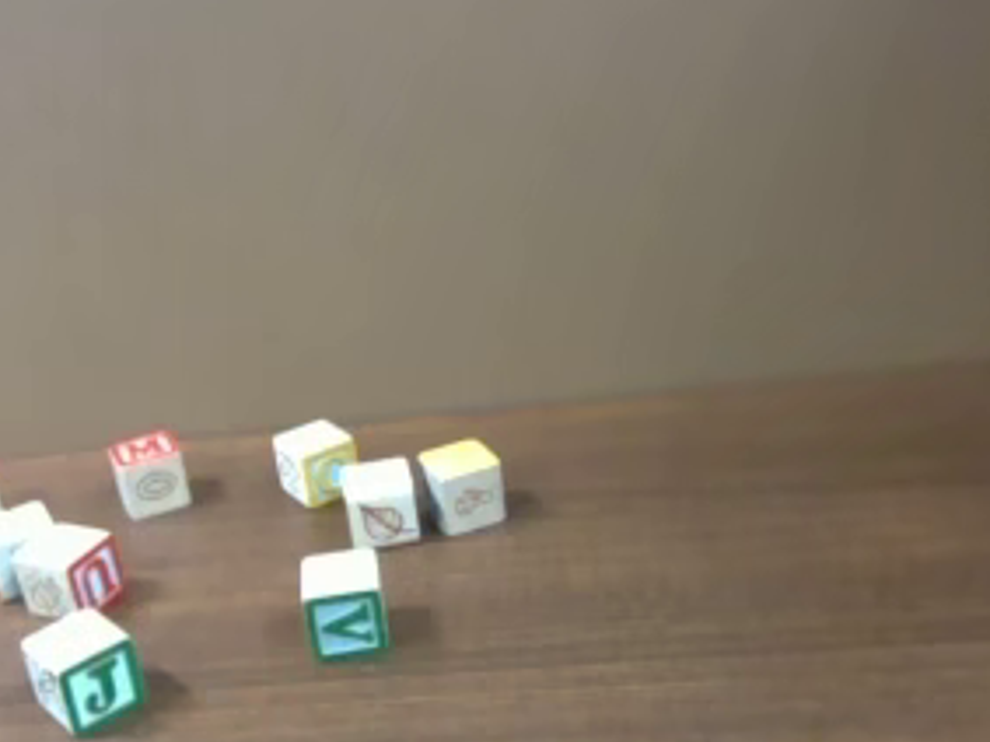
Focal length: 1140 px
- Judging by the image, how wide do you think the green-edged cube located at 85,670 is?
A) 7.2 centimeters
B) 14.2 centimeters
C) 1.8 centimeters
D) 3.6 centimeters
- D)
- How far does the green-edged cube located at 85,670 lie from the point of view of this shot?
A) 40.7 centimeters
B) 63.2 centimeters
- A)
